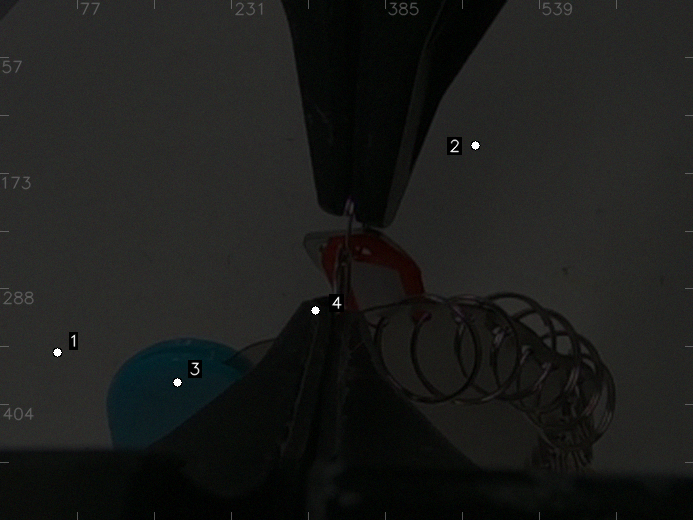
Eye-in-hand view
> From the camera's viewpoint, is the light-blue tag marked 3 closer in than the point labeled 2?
Yep
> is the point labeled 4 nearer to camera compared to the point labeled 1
Yep
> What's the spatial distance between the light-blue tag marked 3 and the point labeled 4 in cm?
5.3
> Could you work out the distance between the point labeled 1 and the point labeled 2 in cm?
29.9
